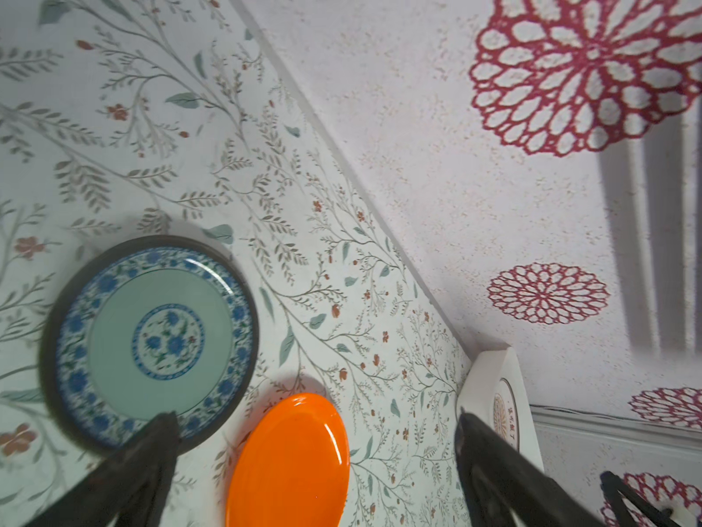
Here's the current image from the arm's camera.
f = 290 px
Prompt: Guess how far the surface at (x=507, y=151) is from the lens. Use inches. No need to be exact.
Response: Its depth is about 16 inches.

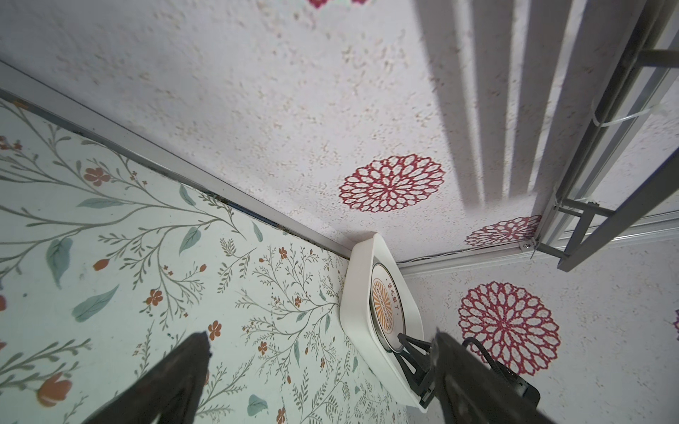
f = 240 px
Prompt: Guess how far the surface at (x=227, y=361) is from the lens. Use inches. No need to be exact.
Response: Its depth is about 10 inches.

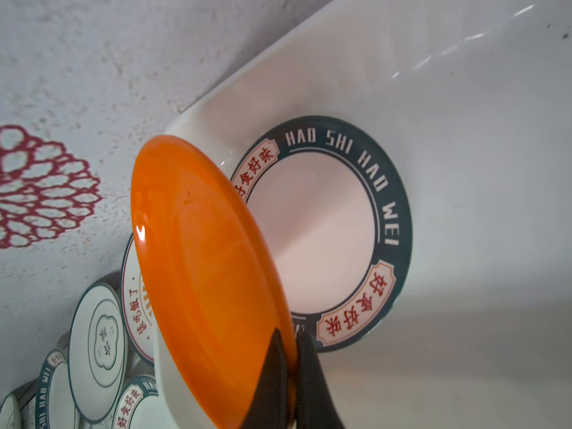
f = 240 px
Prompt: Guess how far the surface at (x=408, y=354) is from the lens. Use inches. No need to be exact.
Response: Its depth is about 7 inches.

